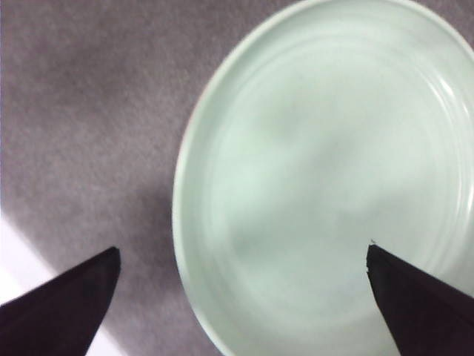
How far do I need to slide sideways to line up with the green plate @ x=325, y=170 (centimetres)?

Right: 4.9 centimetres.

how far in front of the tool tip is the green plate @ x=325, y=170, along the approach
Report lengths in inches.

Around 3.3 inches.

